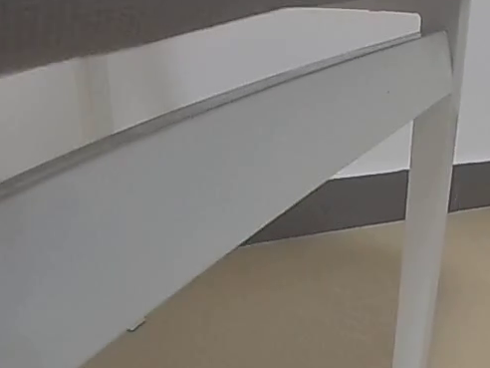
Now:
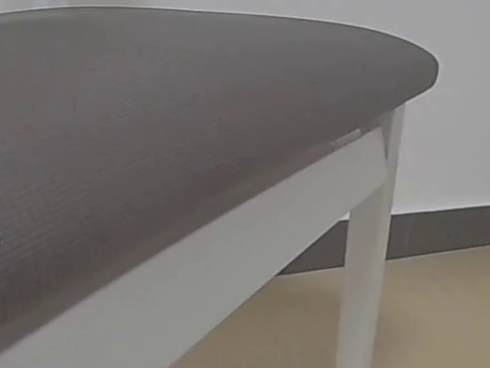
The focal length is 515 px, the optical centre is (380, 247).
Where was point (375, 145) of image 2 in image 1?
[439, 50]
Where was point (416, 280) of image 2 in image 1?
[472, 233]
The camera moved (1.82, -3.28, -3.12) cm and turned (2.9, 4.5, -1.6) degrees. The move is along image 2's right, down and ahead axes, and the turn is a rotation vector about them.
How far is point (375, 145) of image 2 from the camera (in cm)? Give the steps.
Match in image 1: (439, 50)
Lens distortion: too large to triangulate
Depth by eye: about 32.3 cm
